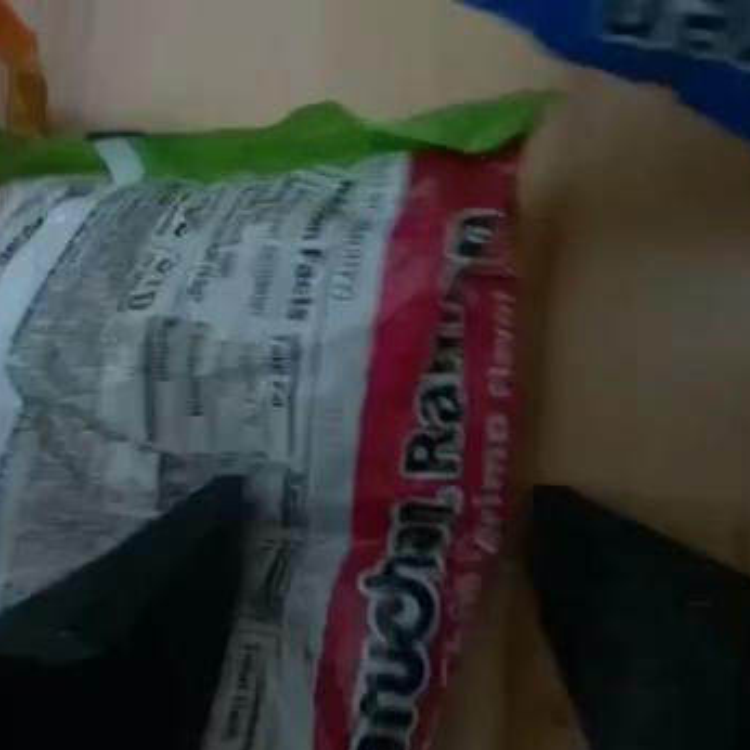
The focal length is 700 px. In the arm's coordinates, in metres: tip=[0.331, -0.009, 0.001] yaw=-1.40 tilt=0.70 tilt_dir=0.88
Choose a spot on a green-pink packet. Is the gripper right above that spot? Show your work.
Green-pink packet: pixel (217, 369)
Where the gripper would land: (395, 519)
Error right in the picture ~ -0.014 m
Error up in the picture ~ 0.021 m
Picture right, in the arm's axes = (cos(yaw), sin(yaw)) = (cos(-1.40), sin(-1.40)) = (0.170, -0.985)
Picture up, in the arm's axes = (-sin(yaw), cos(yaw)) = (0.985, 0.170)
Move = error right * picture right + error up * picture up = -0.014 * (0.170, -0.985) + 0.021 * (0.985, 0.170) = (0.018, 0.017) m
New position = tip + move = (0.331, -0.009) + (0.018, 0.017) = (0.349, 0.008) m
Length of the move = sqrt(0.018**2 + 0.017**2) = 0.025 m
Lined up (within 0.02 m)? 0.025 >= 0.02, so no
